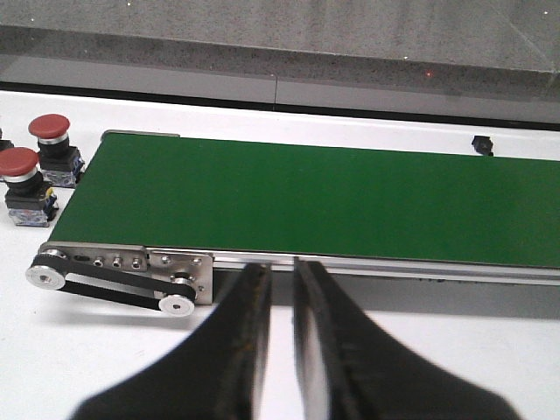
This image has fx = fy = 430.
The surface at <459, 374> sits 0.349 meters from the camera.
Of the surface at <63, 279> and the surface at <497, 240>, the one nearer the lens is the surface at <63, 279>.
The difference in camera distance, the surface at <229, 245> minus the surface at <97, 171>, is -0.053 meters.
